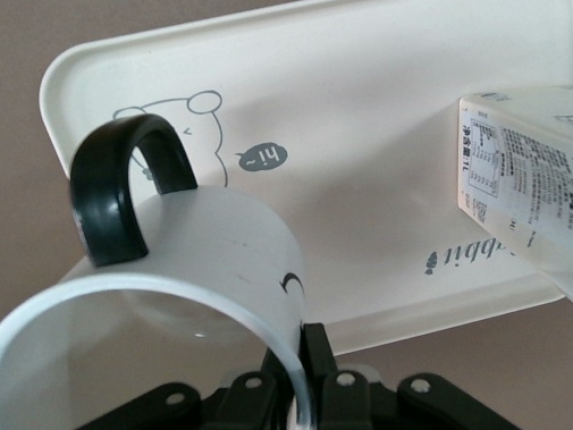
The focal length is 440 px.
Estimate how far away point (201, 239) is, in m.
0.134
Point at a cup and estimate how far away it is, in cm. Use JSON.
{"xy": [180, 294], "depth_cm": 11.2}
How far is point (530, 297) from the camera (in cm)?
30.7
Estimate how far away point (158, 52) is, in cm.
23.2
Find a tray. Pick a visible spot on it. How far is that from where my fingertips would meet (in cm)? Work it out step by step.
Where the fingertips would meet: at (304, 346), depth ≈ 16.4 cm
Tray: at (313, 107), depth ≈ 25.2 cm
Ahead = object depth − fingertip depth = 25.2 − 16.4 = 8.8 cm
Right of the fingertips ≈ 0.0 cm
Down from the fingertips ≈ -10.4 cm
Distance = √(ahead² + right² + down²) = √(8.8² + 0.0² + (-10.4)²) = 13.6 cm
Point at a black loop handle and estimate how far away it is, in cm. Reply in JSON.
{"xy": [112, 238], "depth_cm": 11.4}
